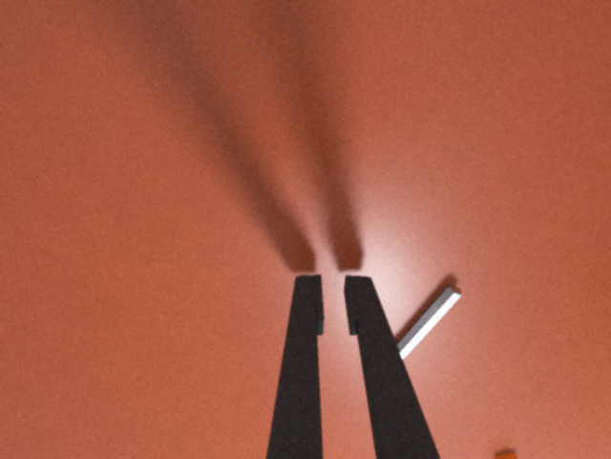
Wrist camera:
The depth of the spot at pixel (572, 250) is 0.104 meters.
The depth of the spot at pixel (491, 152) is 0.086 meters.
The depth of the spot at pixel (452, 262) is 0.105 meters.
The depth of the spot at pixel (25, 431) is 0.148 meters.
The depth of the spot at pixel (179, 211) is 0.093 meters.
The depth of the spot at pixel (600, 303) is 0.117 meters.
